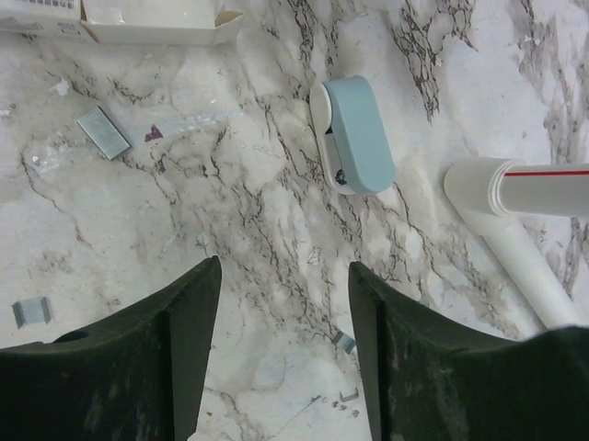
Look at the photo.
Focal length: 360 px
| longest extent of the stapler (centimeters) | 6.2 |
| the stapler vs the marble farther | marble |
